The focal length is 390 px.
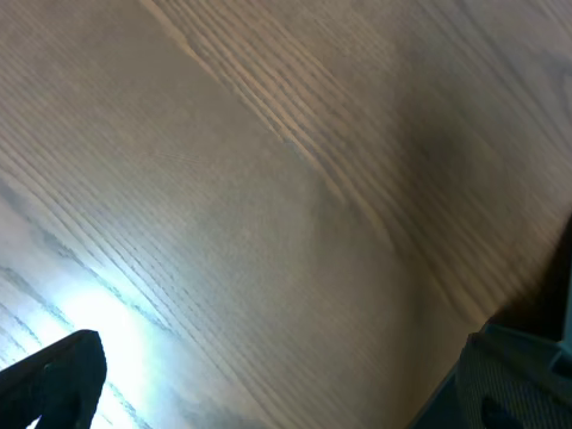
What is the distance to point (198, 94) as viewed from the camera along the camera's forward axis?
1.113 feet

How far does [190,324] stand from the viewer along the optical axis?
0.326 metres

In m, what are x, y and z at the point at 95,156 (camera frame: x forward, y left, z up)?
(0.323, 0.161, 0.049)

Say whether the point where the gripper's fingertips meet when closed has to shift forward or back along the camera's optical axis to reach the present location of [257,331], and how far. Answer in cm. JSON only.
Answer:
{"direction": "forward", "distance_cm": 23.8}

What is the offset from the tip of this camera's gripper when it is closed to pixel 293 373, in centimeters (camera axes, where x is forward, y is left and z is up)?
(24.0, -0.9, -10.4)

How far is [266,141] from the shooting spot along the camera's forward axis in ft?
1.132

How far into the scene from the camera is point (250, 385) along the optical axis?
1.080 feet

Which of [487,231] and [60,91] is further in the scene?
[487,231]

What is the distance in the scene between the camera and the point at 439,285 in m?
0.359

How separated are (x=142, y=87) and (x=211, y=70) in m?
0.062

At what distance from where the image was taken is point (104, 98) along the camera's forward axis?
0.327 m

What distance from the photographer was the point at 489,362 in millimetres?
83

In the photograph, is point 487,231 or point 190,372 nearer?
point 190,372

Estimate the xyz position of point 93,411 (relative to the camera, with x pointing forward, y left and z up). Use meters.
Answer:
(0.092, 0.047, -0.048)

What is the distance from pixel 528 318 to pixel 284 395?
0.241 m

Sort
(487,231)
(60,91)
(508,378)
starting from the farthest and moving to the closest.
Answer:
(487,231) > (60,91) > (508,378)

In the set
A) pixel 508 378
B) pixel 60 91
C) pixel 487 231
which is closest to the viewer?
pixel 508 378

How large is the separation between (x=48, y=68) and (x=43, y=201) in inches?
4.49

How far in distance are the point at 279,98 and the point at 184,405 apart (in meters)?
0.278

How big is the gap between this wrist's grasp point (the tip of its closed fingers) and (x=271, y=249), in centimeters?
24.4

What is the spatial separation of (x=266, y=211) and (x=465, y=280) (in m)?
0.197

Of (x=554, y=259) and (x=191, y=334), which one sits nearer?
(x=191, y=334)

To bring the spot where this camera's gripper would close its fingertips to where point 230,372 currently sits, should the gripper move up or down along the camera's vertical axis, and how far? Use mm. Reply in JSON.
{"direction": "down", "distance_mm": 101}

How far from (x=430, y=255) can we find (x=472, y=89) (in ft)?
0.550

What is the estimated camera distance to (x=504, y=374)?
7.7cm

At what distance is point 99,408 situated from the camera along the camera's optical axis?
31.2cm

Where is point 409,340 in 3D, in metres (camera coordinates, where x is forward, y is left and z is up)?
(0.351, -0.111, -0.114)
